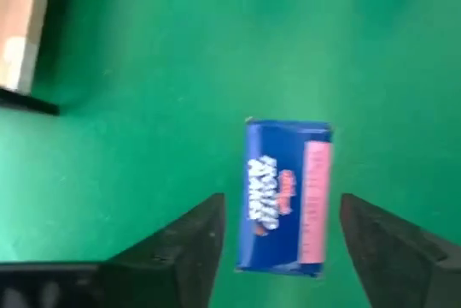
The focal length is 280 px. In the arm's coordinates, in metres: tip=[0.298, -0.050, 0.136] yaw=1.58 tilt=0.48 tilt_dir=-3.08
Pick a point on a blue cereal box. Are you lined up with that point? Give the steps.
Blue cereal box: pixel (288, 146)
Where the gripper would land: (281, 203)
Error right in the image: about 0.004 m
Error up in the image: about 0.026 m
Image right, in the arm's axes = (cos(yaw), sin(yaw)) = (cos(1.58), sin(1.58)) = (-0.009, 1.000)
Image up, in the arm's axes = (-sin(yaw), cos(yaw)) = (-1.000, -0.009)
Move = error right * image right + error up * image up = 0.004 * (-0.009, 1.000) + 0.026 * (-1.000, -0.009) = (-0.026, 0.004) m
New position = tip + move = (0.298, -0.050) + (-0.026, 0.004) = (0.272, -0.046) m
Distance to move = sqrt((-0.026)^2 + 0.004^2) = 0.026 m
Lined up (within 0.02 m)? 0.026 >= 0.02, so no
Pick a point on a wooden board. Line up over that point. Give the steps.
Wooden board: pixel (12, 16)
Where the gripper would land: (281, 203)
Error right in the image: about -0.214 m
Error up in the image: about 0.146 m
Image right, in the arm's axes = (cos(yaw), sin(yaw)) = (cos(1.58), sin(1.58)) = (-0.009, 1.000)
Image up, in the arm's axes = (-sin(yaw), cos(yaw)) = (-1.000, -0.009)
Move = error right * image right + error up * image up = -0.214 * (-0.009, 1.000) + 0.146 * (-1.000, -0.009) = (-0.144, -0.215) m
New position = tip + move = (0.298, -0.050) + (-0.144, -0.215) = (0.154, -0.265) m
Distance to move = sqrt((-0.144)^2 + (-0.215)^2) = 0.259 m
Lined up already (within 0.02 m)? 0.259 >= 0.02, so no
